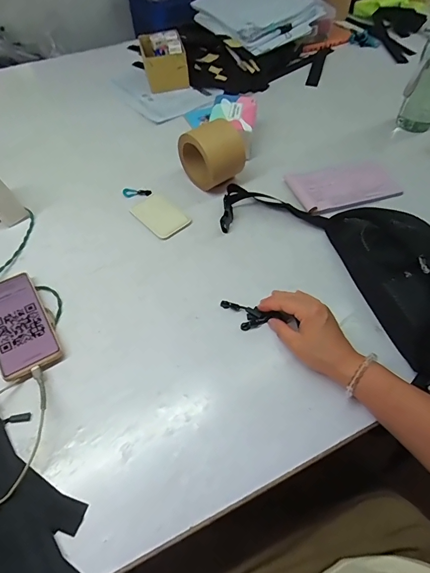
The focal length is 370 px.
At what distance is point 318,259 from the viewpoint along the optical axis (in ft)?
1.945

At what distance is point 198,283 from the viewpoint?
1.860 ft

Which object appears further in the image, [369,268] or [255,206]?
[255,206]

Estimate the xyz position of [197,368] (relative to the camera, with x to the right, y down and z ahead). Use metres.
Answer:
(-0.023, 0.108, 0.489)

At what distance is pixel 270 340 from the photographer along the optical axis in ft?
1.677

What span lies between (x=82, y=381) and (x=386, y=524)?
16.86 inches

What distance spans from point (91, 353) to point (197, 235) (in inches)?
10.11

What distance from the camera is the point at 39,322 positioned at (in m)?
0.517

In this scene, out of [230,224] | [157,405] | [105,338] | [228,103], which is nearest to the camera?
[157,405]

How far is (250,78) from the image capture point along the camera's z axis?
89.9cm

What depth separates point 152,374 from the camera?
483 millimetres

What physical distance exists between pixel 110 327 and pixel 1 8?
1.874 metres

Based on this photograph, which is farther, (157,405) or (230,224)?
(230,224)

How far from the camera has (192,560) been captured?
0.500 meters

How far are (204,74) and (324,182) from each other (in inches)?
17.91

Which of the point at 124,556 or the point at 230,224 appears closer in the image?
the point at 124,556

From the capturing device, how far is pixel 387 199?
0.650 m

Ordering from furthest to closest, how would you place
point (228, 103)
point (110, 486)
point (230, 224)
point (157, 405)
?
point (228, 103)
point (230, 224)
point (157, 405)
point (110, 486)

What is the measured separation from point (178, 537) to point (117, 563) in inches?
2.48

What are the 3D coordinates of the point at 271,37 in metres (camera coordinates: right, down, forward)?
(0.140, -0.614, 0.910)

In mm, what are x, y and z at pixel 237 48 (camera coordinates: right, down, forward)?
(55, -583, 904)

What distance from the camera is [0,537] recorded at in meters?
0.369

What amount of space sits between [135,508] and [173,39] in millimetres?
941
